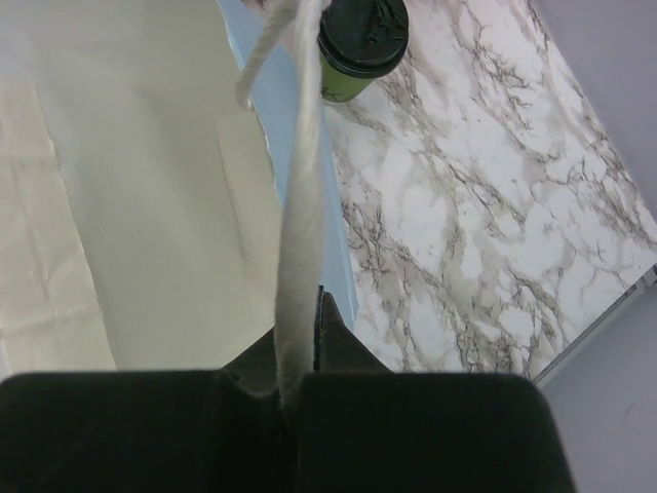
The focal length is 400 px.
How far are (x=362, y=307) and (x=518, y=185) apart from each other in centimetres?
26.2

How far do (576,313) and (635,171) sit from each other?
0.222 m

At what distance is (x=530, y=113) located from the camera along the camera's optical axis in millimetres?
528

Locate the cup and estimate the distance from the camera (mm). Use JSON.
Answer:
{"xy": [359, 46], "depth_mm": 350}

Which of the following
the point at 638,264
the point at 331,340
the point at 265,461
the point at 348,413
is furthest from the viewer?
the point at 638,264

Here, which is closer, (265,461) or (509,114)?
(265,461)

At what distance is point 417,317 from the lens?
0.478 meters

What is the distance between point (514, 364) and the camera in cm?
50.8

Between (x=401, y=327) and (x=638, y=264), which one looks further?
(x=638, y=264)

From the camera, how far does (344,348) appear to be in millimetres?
92

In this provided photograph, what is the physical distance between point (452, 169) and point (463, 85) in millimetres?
110

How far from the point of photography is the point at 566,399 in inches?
20.41

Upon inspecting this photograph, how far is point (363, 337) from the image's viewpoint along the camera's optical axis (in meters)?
0.461

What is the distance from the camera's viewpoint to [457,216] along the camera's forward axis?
0.496 meters

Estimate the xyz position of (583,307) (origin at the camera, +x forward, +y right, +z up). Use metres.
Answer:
(0.537, 0.339, -0.079)

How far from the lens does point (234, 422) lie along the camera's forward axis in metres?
0.044

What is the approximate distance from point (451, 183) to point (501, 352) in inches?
8.71

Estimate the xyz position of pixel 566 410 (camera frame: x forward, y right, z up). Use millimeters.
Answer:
(504, 297, -204)
